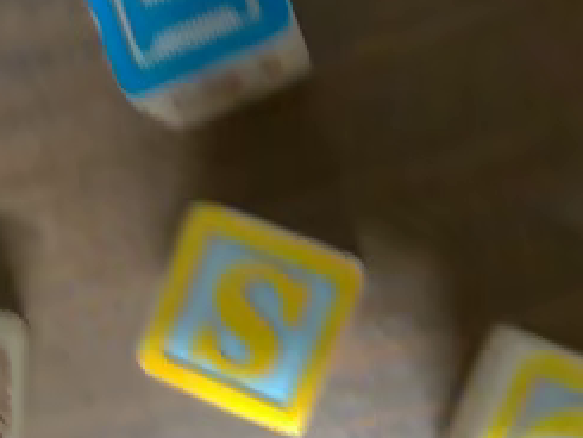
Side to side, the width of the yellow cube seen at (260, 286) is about 2.9 centimeters.
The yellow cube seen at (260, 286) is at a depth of 12.5 centimeters.
